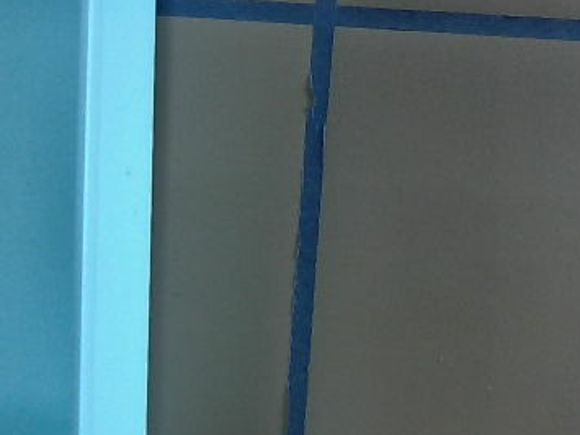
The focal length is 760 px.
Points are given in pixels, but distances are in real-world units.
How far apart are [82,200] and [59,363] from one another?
14.0cm

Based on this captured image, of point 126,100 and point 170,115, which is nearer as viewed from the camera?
point 126,100

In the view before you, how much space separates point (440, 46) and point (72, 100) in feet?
0.589

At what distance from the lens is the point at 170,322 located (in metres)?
0.375

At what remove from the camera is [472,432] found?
0.357 meters

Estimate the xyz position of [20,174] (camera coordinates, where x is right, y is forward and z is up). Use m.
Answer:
(-0.129, 0.381, 0.021)

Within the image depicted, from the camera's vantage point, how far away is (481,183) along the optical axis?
1.173 ft

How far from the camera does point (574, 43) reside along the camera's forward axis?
0.353 meters

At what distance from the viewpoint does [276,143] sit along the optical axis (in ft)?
1.213

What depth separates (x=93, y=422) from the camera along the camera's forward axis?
29.2 centimetres

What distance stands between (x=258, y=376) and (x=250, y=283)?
4.6 cm

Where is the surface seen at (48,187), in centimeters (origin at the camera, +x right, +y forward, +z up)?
(-11.6, 38.0, 1.5)

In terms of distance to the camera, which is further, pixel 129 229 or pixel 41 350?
pixel 41 350

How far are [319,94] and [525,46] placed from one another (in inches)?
4.01

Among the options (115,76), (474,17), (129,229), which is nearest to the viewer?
(115,76)

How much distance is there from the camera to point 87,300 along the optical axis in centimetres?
27.8

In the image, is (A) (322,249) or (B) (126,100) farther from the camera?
(A) (322,249)

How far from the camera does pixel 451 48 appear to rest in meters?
0.360

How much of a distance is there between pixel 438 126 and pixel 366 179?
0.043 metres

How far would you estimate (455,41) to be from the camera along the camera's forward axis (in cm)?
36.0

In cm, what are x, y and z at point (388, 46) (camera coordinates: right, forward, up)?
(4.7, 36.4, 8.3)

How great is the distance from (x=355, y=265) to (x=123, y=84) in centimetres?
13.4

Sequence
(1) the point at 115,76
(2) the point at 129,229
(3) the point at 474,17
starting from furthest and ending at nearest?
(3) the point at 474,17, (2) the point at 129,229, (1) the point at 115,76
